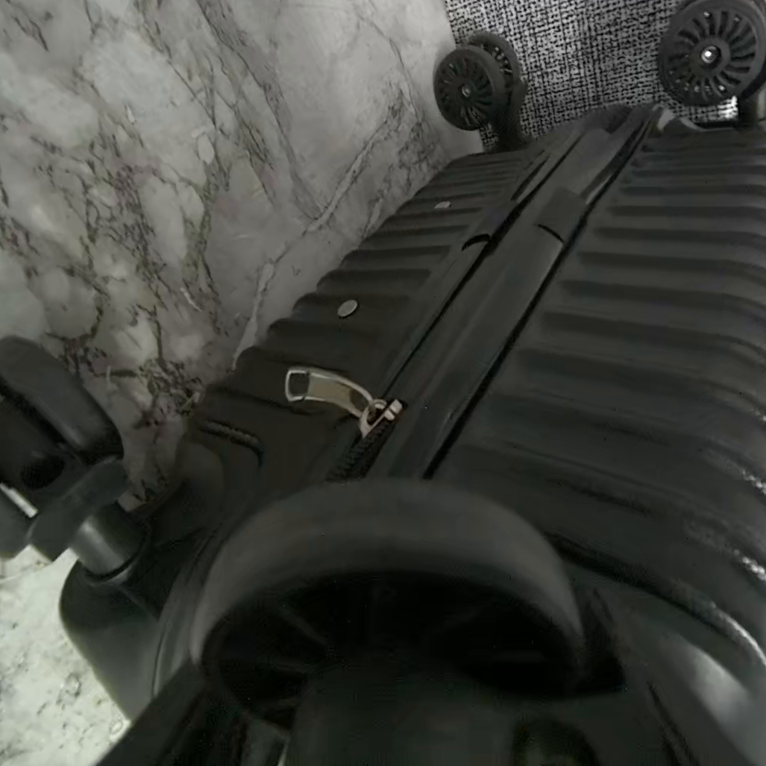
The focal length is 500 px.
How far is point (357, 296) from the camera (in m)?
0.22
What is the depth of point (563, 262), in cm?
20.6
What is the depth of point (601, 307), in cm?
18.1
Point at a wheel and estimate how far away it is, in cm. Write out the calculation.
Location: (468, 80)
Endpoints: (437, 104), (501, 70)
Apparent size = sqrt((501 - 437)**2 + (104 - 70)**2) = 72 px
Real size ~ 4.4 cm
Distance from the camera = focal length * real size / apparent size = 500 * 4.4 / 72 = 30.6 cm
